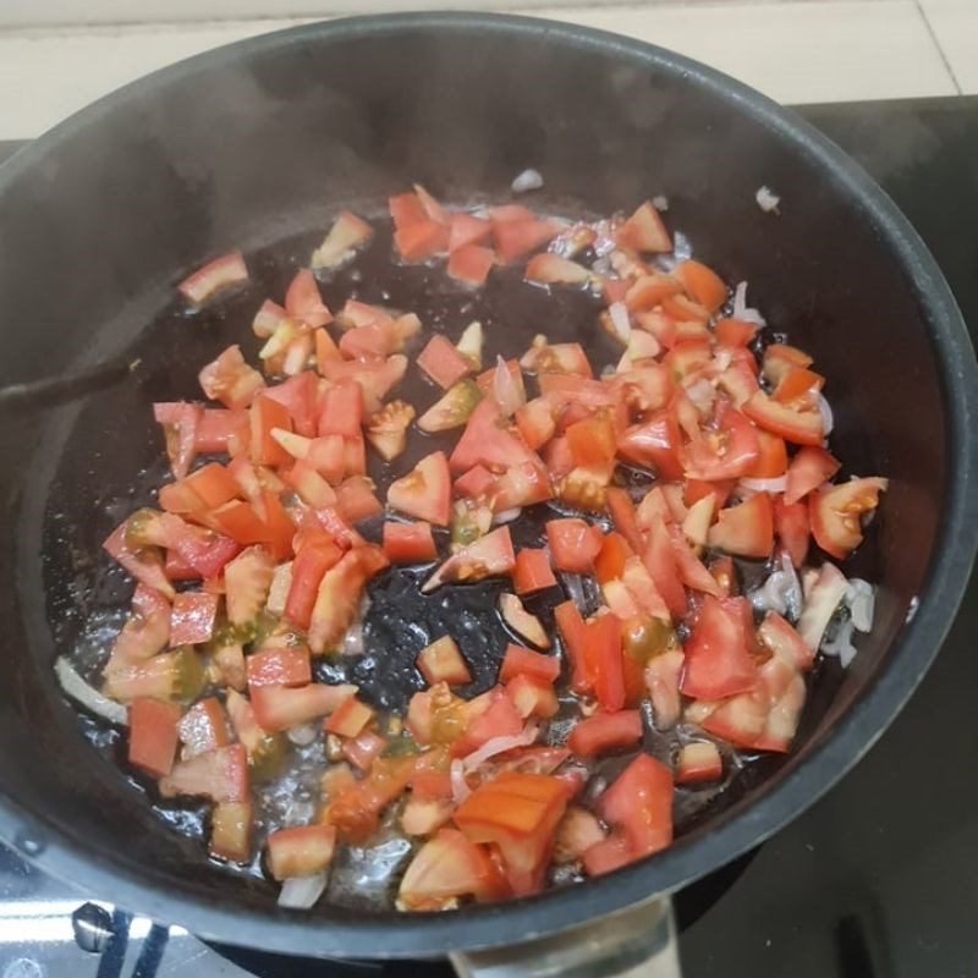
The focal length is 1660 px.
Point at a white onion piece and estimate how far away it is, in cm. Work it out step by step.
Position in the image: (822, 604)
Opposite edges: (806, 644), (835, 566)
Size in the image = √((835 − 806)² + (644 − 566)²) = 83 px
Actual size ≈ 2.3 cm
Distance from the camera = focal length × actual size / size in the image = 1660 × 2.3 / 83 = 46.0 cm
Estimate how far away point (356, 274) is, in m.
0.545
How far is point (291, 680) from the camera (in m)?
0.453
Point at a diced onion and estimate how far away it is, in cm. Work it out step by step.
Position in the image: (499, 747)
Opposite edges: (462, 764), (536, 729)
Size in the image = √((536 − 462)² + (764 − 729)²) = 82 px
Actual size ≈ 2.1 cm
Distance from the camera = focal length × actual size / size in the image = 1660 × 2.1 / 82 = 42.5 cm
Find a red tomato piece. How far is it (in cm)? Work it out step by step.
Position in the image: (716, 655)
Opposite edges: (714, 598), (716, 698)
Size in the image = √((716 − 714)² + (698 − 598)²) = 100 px
Actual size ≈ 2.7 cm
Distance from the camera = focal length × actual size / size in the image = 1660 × 2.7 / 100 = 44.8 cm
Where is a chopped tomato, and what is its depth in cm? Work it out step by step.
Position in the image: (516, 823)
Opposite edges: (503, 774), (534, 890)
Size in the image = √((534 − 503)² + (890 − 774)²) = 120 px
Actual size ≈ 3.0 cm
Distance from the camera = focal length × actual size / size in the image = 1660 × 3.0 / 120 = 41.5 cm
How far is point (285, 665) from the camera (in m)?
0.455
